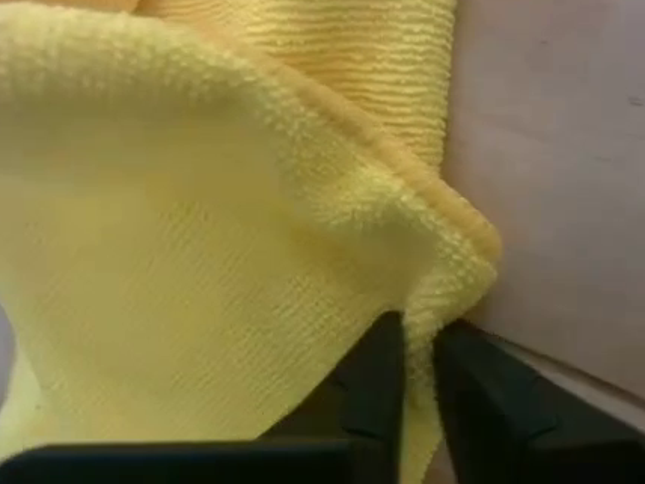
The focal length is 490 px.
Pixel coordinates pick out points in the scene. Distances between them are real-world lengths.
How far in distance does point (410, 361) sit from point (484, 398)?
0.027 metres

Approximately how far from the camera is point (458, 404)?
83 millimetres

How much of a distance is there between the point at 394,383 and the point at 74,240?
0.099 metres

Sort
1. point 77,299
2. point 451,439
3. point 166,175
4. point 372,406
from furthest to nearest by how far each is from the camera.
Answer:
point 77,299
point 166,175
point 451,439
point 372,406

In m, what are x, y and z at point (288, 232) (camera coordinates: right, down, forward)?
(-0.007, -0.002, 0.111)

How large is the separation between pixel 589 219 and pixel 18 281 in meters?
0.144

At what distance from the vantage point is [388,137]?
9.9 centimetres

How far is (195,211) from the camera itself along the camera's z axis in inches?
4.71

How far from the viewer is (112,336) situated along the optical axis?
0.138 m

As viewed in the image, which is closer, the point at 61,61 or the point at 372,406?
the point at 372,406

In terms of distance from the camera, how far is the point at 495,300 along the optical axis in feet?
0.334

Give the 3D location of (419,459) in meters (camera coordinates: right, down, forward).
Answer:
(0.021, 0.046, 0.102)

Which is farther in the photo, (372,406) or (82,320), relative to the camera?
(82,320)

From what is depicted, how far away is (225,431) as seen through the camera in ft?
0.424

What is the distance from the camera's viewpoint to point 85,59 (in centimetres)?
9.6

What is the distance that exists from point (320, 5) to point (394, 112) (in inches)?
1.10

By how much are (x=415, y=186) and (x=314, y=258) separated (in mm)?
28

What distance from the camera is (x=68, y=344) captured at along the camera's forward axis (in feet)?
0.473

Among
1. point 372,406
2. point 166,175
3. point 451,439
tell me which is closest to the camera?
point 372,406

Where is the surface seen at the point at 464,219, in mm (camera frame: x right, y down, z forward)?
(28, -4, 93)

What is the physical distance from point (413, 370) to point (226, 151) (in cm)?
6.0

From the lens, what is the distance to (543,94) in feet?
0.315

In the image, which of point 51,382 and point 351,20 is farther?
point 51,382
